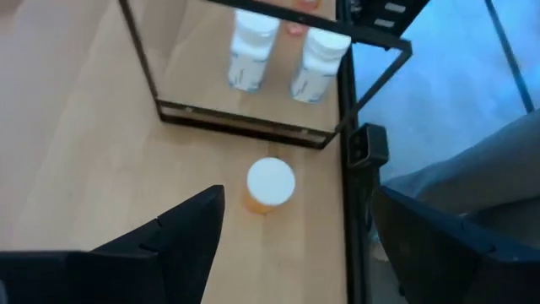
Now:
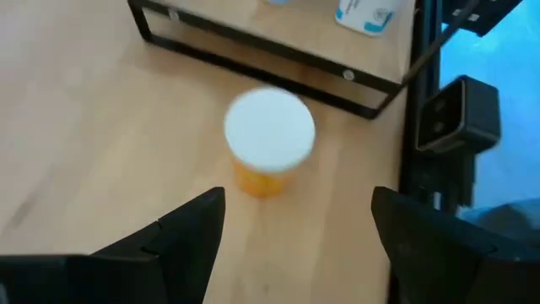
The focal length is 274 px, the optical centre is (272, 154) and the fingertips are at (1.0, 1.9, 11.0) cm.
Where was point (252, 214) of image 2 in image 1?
[259, 225]
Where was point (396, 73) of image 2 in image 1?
[332, 127]
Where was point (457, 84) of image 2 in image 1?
[364, 129]
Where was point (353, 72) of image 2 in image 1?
[307, 129]
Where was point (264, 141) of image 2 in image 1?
[270, 191]
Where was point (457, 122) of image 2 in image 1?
[367, 152]
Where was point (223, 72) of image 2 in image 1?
[218, 134]
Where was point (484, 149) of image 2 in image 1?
[382, 164]
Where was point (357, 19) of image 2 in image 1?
[304, 97]
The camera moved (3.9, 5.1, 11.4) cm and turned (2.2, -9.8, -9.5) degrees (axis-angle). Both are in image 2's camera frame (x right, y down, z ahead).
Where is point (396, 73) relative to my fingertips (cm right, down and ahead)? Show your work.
In image 1: (332, 127)
Lens distortion: small
With the camera's turn undone = (332, 127) rotated by (-2.2, 9.8, 9.5) degrees = (386, 151)
Shift in y = 151 − 73 = 78 px
Pixels from centre = 151 − 154 = -3 px
Depth = (focal length × move down − pixels from centre × move ahead) / shift = (274 × 5.1 − (-3) × 11.4) / 78 = (1397.4 − (-34.2)) / 78 = 1431.6 / 78 = 18.4 cm
Right of the camera = (x − centre x) × depth / focal length = (396 − 272) × 18.4 / 274 = 8.3 cm
Down from the camera = (y − centre y) × depth / focal length = (73 − 154) × 18.4 / 274 = -5.4 cm
Offset = (right, down, depth) − fingertips = (8.3, -5.4, 18.4) − (1.0, 1.9, 11.0) = (7.3, -7.3, 7.4) cm
Would closing now pinch that exact spot? no
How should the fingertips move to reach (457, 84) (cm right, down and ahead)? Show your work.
In image 1: (364, 129)
Lens distortion: small
With the camera's turn undone = (364, 129) rotated by (-2.2, 9.8, 9.5) degrees = (422, 159)
Shift in y = 159 − 84 = 75 px
Pixels from centre = 159 − 154 = 5 px
Depth = (focal length × move down − pixels from centre × move ahead) / shift = (274 × 5.1 − 5 × 11.4) / 75 = (1397.4 − 57) / 75 = 1340.4 / 75 = 17.9 cm
Right of the camera ≈ 12.3 cm
Down from the camera ≈ -4.6 cm
Offset = (right, down, depth) − fingertips = (12.3, -4.6, 17.9) − (1.0, 1.9, 11.0) = (11.3, -6.5, 6.9) cm
Would closing now pinch that exact spot? no
